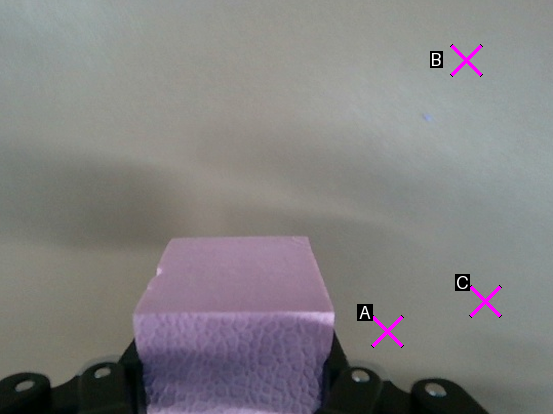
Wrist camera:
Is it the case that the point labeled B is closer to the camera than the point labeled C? yes
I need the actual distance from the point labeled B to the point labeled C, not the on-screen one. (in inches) 8.5 in
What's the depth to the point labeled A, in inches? 14.3 in
